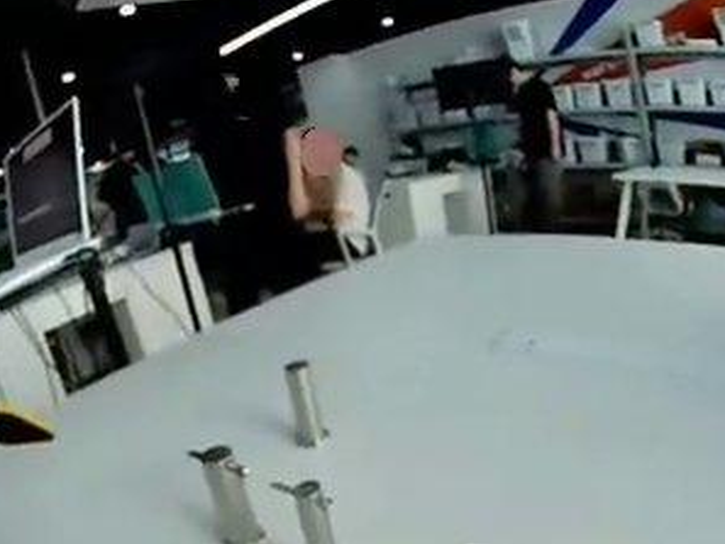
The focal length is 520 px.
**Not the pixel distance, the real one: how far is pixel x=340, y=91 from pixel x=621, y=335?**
604.4 cm.

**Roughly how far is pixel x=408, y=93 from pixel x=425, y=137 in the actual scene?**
58.9 cm.

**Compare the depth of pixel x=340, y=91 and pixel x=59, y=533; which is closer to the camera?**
Pixel x=59, y=533.

